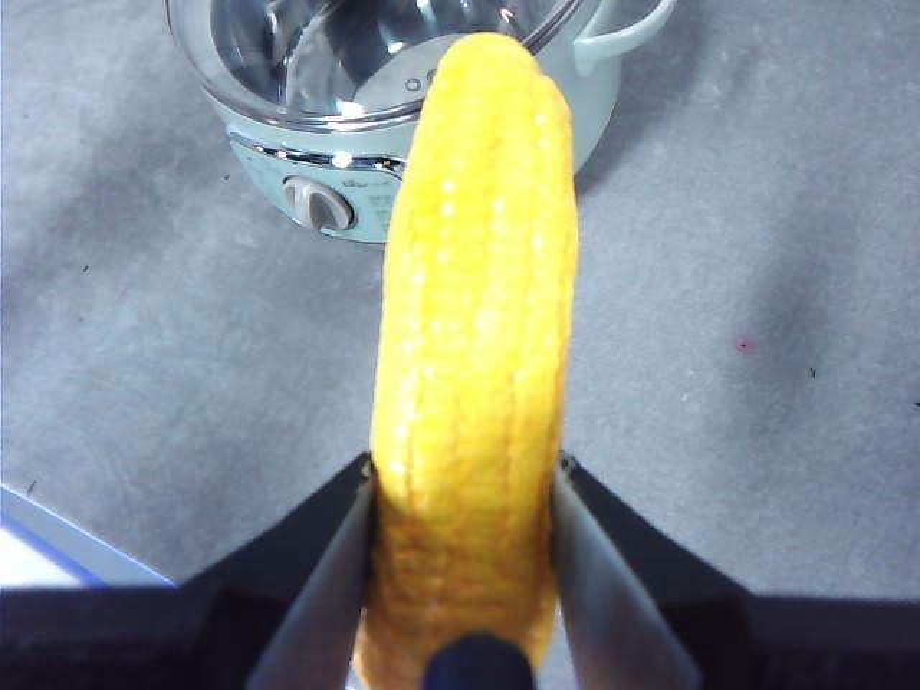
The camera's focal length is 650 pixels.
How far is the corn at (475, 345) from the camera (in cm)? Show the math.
Physical size: about 10.8 cm
Edges: (455, 637), (498, 35)
Size in pixels = sqrt((498 - 455)^2 + (637 - 35)^2) = 604 px
Distance = focal length * physical size / size in pixels = 650 * 10.8 / 604 = 11.6 cm
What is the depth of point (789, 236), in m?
0.382
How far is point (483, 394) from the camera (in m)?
0.110
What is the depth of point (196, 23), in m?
0.354
